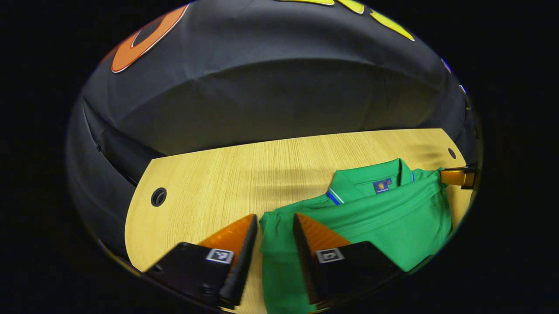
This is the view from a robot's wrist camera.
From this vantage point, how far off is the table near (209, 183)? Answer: 22.9 cm
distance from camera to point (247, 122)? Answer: 25.4 cm
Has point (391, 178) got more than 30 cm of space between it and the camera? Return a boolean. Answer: false
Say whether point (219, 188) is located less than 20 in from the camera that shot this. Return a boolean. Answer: true
